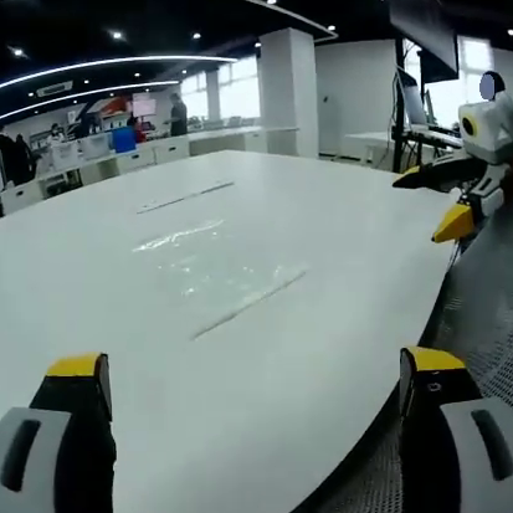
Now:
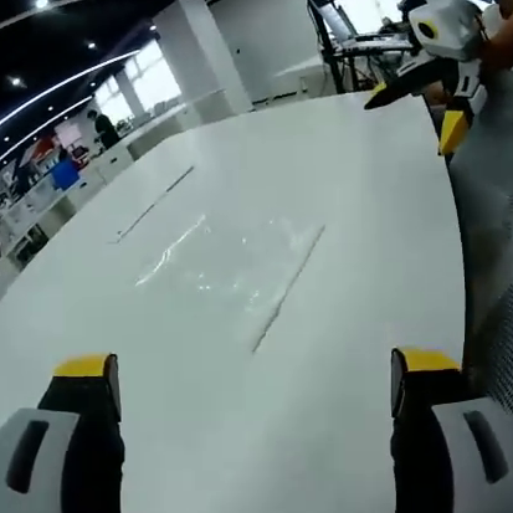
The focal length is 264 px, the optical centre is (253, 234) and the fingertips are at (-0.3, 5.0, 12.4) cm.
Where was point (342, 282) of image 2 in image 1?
[298, 317]
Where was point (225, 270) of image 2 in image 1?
[210, 269]
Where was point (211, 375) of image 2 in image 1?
[151, 341]
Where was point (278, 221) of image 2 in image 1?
[276, 252]
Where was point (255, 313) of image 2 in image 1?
[212, 310]
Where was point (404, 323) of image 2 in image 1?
[334, 370]
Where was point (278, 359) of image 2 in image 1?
[211, 352]
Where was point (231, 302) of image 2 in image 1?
[198, 296]
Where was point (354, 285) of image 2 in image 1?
[307, 324]
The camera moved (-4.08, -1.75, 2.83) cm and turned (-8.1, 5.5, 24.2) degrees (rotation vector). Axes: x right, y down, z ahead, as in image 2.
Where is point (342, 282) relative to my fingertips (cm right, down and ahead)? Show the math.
Match in image 1: (298, 317)
Lens distortion: small
Corrected for the turn = (298, 317) rotated by (8.1, -5.5, -24.2) degrees = (293, 258)
Disparity in x = 293 - 342 = -49 px
Pixels from centre = 293 - 253 = 40 px
Depth = (focal length · move right - pixels from centre · move ahead) / disparity = (264 · (-4.08) - 40 · 2.83) / (-49) = (-1077.12 - 113.2) / (-49) = -1190.32 / (-49) = 24.3 cm
Right of the camera ≈ 8.6 cm
Down from the camera ≈ 4.7 cm
Offset = (right, down, depth) - fingertips = (8.6, 4.7, 24.3) - (-0.3, 5.0, 12.4) = (8.9, -0.3, 11.9) cm
Between the fingers? no
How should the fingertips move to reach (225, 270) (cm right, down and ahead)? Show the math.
Match in image 1: (210, 269)
Lens distortion: small
Corrected for the turn = (210, 269) rotated by (8.1, -5.5, -24.2) degrees = (196, 253)
Disparity in x = 196 - 225 = -29 px
Pixels from centre = 196 - 253 = -57 px
Depth = (focal length · move right - pixels from centre · move ahead) / disparity = (264 · (-4.08) - (-57) · 2.83) / (-29) = (-1077.12 - (-161.31)) / (-29) = -915.81 / (-29) = 31.6 cm
Right of the camera = (x - centre x) · depth / focal length = (225 - 253) · 31.6 / 264 = -3.4 cm
Down from the camera = (y - centre y) · depth / focal length = (270 - 234) · 31.6 / 264 = 4.3 cm
Offset = (right, down, depth) - fingertips = (-3.4, 4.3, 31.6) - (-0.3, 5.0, 12.4) = (-3.1, -0.7, 19.2) cm
Between the fingers? no
